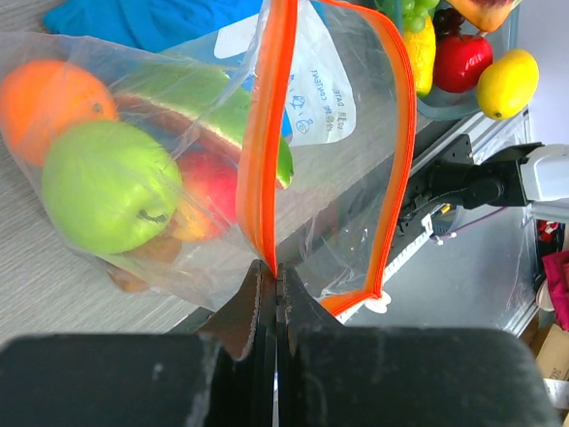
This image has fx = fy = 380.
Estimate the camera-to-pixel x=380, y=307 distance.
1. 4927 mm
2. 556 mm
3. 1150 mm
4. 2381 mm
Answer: 2
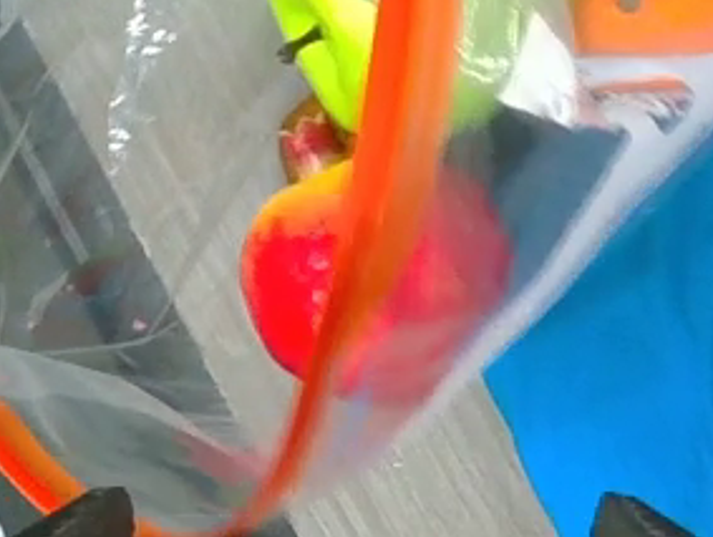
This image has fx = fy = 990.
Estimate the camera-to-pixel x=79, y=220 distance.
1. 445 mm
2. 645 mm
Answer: 1
